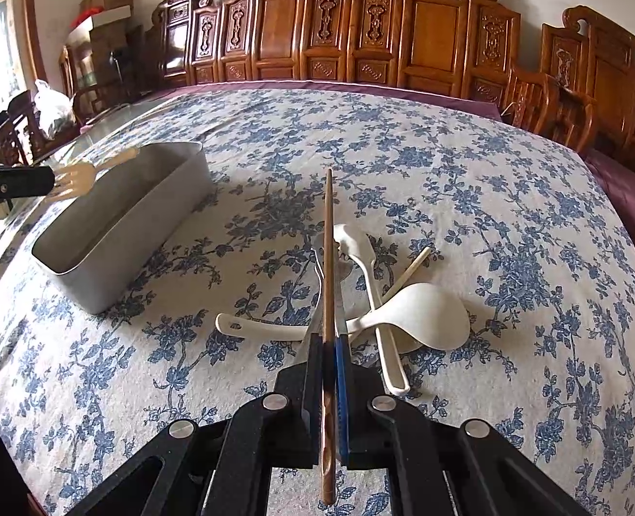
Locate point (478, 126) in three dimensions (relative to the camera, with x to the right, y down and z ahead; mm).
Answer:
(300, -251, 467)

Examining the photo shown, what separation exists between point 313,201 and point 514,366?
235mm

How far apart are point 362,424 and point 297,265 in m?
0.17

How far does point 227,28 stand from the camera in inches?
46.10

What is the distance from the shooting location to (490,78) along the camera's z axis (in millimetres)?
880

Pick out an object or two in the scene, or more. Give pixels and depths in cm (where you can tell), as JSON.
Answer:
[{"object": "fork", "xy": [88, 174]}, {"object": "white rice spoon", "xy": [432, 314], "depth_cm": 17.5}, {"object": "brown wooden chopstick", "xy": [328, 254]}, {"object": "bin", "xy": [136, 224], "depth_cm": 22.7}, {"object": "white ladle", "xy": [369, 283], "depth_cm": 20.4}, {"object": "blue floral cloth", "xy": [476, 186], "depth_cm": 31.6}]

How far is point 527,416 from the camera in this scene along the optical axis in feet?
0.45

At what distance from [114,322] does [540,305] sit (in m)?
0.35

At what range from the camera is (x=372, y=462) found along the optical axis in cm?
6.4

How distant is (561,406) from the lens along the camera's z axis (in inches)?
5.29

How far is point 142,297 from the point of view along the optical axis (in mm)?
222

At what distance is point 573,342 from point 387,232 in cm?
19.2

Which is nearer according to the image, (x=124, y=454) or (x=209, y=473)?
(x=209, y=473)

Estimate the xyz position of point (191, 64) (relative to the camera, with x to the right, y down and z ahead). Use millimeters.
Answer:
(-734, -1119, 1347)

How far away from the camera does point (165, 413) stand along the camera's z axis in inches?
6.08

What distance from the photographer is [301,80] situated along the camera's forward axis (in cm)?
114.0

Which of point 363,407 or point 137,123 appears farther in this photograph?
point 137,123

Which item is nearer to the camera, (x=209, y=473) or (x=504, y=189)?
(x=209, y=473)
